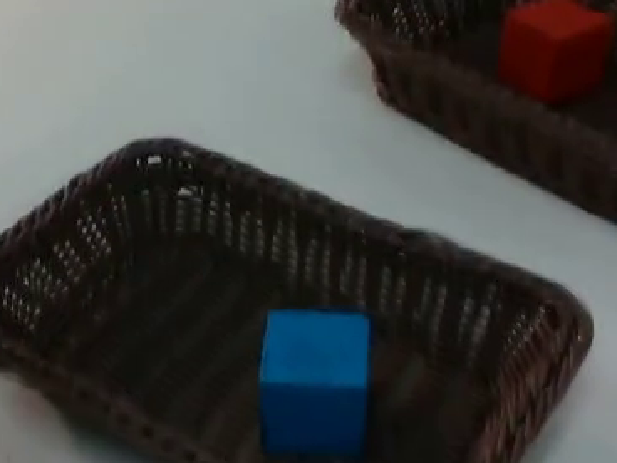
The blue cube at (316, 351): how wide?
4.8 centimetres.
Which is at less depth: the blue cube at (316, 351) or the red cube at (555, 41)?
The blue cube.
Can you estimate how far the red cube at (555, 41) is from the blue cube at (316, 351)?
31.5 centimetres.
